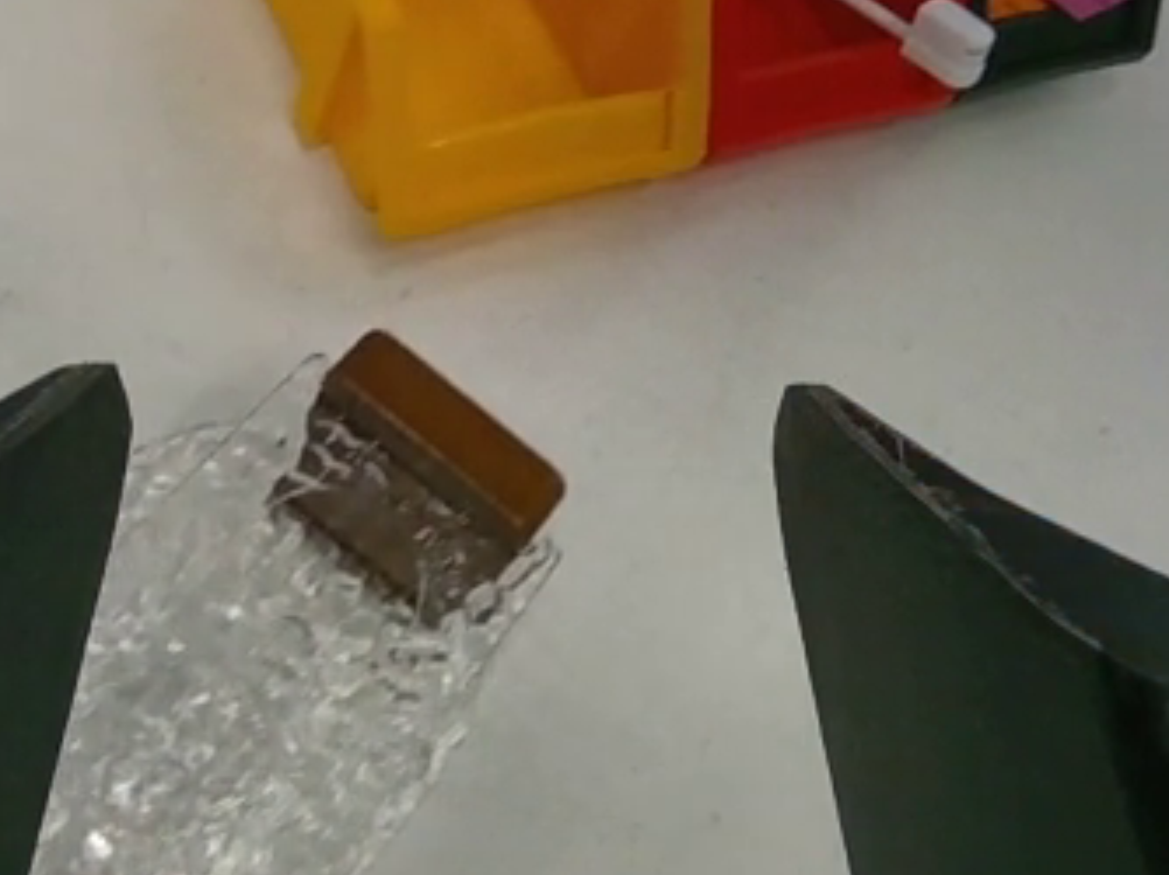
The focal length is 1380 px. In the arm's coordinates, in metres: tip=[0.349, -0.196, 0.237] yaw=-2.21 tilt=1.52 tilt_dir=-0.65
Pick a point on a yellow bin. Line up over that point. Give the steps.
Yellow bin: at (484, 5)
Going straight down, the gripper lands at: (179, 849)
Gap right in the picture: about 0.066 m
Gap up in the picture: about 0.293 m
Picture right, in the arm's axes = (cos(yaw), sin(yaw)) = (cos(-2.21), sin(-2.21)) = (-0.597, -0.803)
Picture up, in the arm's axes = (-sin(yaw), cos(yaw)) = (0.803, -0.597)
Move = gap right * picture right + gap up * picture up = 0.066 * (-0.597, -0.803) + 0.293 * (0.803, -0.597) = (0.196, -0.228) m
Target = tip + move = (0.349, -0.196) + (0.196, -0.228) = (0.545, -0.424) m
Length of the move = sqrt(0.196^2 + (-0.228)^2) = 0.301 m
Already lined up (within 0.02 m)? 0.301 >= 0.02, so no
